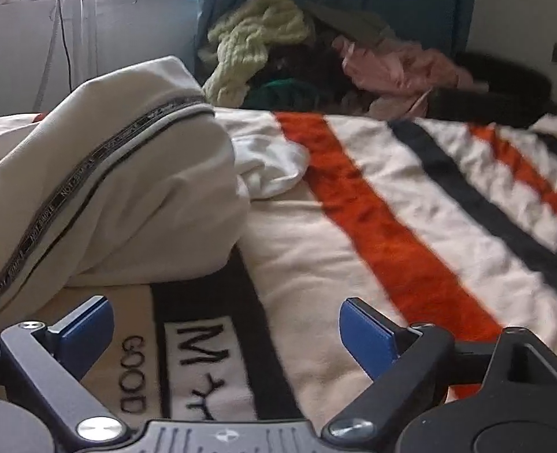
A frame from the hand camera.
The camera's distance to the point at (299, 251) is greater than its distance to the point at (196, 411) by 7 inches.
The point at (11, 224) is at a depth of 10 inches.
In camera coordinates, the point at (200, 452) has a depth of 2 inches.
Looking through the camera, the point at (76, 39) is about 56 inches away.
Of the pair the point at (56, 407) and the point at (73, 44), the one farther out is the point at (73, 44).
From the point at (73, 44) to the point at (76, 39) it is 1 inch.
